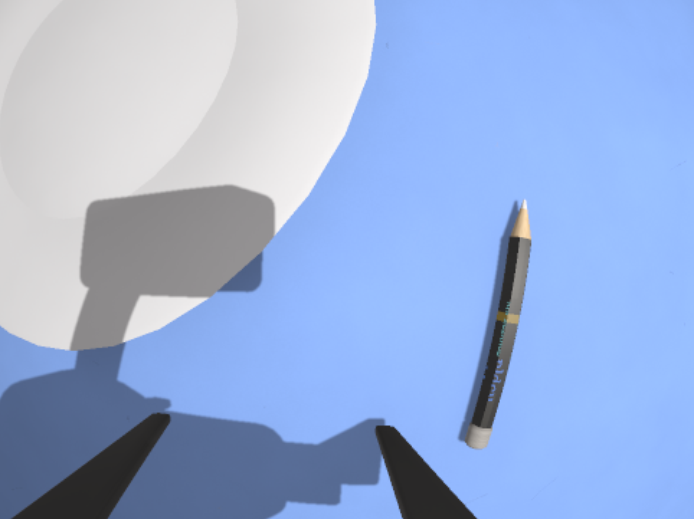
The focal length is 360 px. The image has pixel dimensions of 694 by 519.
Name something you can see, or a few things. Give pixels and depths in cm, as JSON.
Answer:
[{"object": "pencil", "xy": [503, 332], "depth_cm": 11.2}, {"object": "plate", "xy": [144, 125], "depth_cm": 11.7}]

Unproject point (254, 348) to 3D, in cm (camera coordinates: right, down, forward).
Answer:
(-3.2, 3.1, 12.0)

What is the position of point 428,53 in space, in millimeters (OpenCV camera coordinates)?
(32, -77, 120)

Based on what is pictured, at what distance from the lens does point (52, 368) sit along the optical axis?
0.121 metres

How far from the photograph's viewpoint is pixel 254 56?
0.371 ft

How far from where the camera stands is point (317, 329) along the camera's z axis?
0.120 meters

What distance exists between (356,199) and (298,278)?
33 millimetres

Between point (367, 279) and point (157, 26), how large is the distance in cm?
13.5

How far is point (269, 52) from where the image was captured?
0.364 feet

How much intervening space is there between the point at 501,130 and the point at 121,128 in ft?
0.470

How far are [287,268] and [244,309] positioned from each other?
21 millimetres

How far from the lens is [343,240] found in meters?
0.120

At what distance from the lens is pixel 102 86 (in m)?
0.117

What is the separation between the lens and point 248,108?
111mm

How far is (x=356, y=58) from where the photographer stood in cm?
10.2
